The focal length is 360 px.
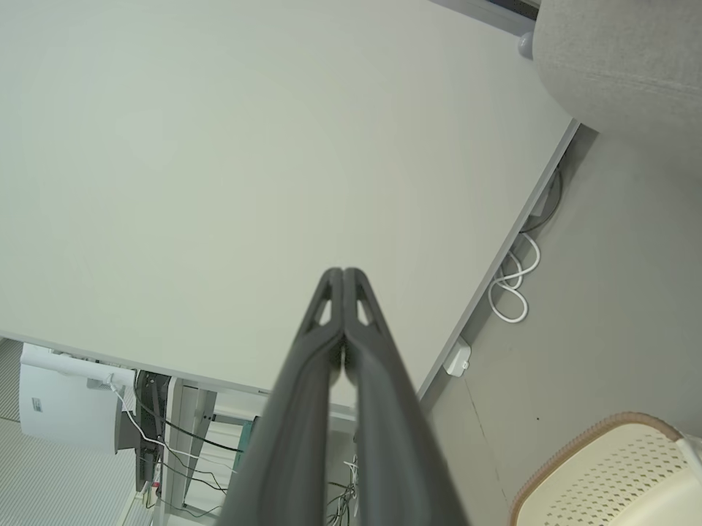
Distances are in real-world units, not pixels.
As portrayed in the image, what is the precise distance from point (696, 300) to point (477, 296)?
1.410 feet

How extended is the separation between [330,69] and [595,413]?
2.376 ft

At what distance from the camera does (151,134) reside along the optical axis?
65.9cm

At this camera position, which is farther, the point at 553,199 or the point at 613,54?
the point at 553,199

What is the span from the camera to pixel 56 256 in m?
0.774

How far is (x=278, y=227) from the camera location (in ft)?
2.504

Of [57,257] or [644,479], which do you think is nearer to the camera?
[644,479]

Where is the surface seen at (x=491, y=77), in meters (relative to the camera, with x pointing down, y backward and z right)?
(-0.334, -0.639, 0.250)

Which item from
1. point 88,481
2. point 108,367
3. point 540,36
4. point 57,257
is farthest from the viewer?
point 88,481

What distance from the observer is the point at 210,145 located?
2.214 ft

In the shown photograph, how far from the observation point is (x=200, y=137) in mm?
667

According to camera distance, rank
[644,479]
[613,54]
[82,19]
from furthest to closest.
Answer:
[82,19]
[644,479]
[613,54]

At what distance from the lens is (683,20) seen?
195 millimetres

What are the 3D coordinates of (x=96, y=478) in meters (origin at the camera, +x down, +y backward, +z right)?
(1.246, -1.990, -1.468)

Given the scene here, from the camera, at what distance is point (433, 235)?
787 millimetres

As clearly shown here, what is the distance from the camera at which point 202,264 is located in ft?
2.622

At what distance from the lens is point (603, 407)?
562 mm

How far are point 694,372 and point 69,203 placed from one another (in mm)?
1089

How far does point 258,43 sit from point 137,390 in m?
1.076

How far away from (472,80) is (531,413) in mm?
642

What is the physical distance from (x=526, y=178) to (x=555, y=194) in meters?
0.107

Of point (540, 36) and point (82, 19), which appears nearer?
point (540, 36)

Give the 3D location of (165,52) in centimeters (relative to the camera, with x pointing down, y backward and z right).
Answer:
(-36.0, -59.5, -31.6)
